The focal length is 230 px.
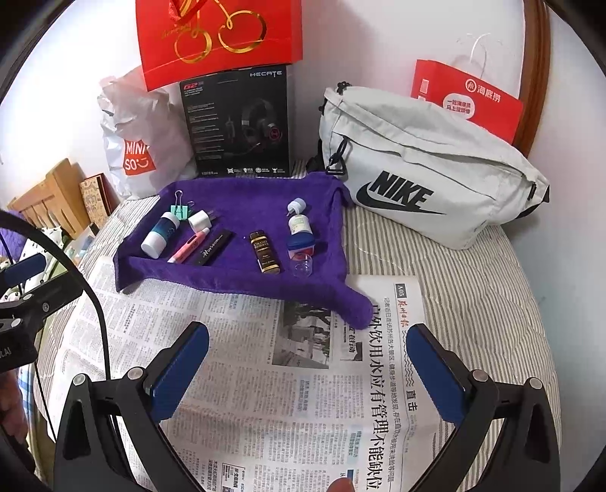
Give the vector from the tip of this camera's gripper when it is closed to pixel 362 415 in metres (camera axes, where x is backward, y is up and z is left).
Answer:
(-0.055, -0.117, -0.052)

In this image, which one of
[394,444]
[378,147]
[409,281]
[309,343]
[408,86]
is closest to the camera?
[394,444]

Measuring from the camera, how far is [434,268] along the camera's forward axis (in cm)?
30.9

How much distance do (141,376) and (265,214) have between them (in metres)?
0.338

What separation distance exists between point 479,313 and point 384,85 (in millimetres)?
460

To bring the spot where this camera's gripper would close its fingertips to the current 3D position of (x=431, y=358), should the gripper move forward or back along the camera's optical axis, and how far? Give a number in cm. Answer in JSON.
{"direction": "back", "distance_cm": 5.0}

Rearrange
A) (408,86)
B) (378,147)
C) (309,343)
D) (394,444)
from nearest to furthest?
(394,444)
(309,343)
(378,147)
(408,86)

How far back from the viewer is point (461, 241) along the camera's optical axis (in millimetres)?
314

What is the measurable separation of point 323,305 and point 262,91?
362 millimetres

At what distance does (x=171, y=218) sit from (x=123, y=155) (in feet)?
0.741

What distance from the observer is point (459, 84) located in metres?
0.260

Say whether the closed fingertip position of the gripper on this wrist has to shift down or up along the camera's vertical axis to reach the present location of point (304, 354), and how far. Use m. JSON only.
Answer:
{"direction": "down", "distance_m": 0.067}

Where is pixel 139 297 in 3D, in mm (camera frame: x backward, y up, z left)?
(-274, -58, 246)

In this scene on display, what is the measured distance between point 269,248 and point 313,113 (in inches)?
13.06

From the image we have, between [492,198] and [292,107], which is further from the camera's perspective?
[292,107]

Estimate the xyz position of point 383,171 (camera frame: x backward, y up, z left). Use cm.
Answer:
(-31.0, 12.6, -11.0)

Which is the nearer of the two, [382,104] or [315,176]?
[382,104]

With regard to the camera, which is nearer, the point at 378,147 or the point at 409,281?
the point at 409,281

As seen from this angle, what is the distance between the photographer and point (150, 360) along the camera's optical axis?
214 mm

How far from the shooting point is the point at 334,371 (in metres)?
0.221

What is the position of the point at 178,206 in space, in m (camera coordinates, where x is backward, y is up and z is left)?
(-0.368, 0.092, 0.232)

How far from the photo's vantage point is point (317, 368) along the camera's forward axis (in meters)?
0.224

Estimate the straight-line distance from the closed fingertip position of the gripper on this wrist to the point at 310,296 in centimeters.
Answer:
13.3

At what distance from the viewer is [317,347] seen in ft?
0.787

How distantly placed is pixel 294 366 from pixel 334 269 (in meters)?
0.116

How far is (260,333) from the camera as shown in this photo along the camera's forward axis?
0.821 feet

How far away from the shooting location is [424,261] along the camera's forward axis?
12.56 inches
